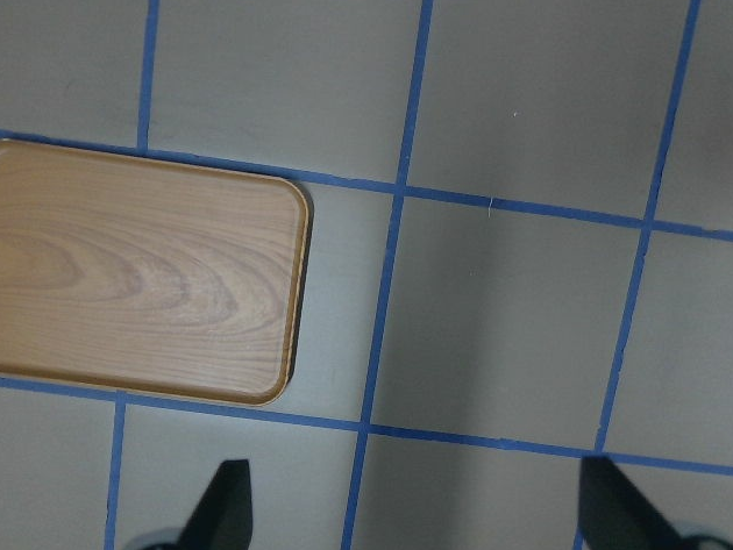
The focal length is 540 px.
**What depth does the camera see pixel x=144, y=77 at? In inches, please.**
approx. 19.2 inches

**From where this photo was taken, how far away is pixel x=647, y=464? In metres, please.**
approx. 0.551 metres

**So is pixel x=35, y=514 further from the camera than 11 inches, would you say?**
yes

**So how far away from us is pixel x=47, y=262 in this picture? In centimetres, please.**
approx. 50.8 centimetres

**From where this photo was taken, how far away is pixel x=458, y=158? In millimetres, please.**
approx. 503 millimetres

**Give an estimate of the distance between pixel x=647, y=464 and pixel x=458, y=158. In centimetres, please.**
approx. 37.0 centimetres

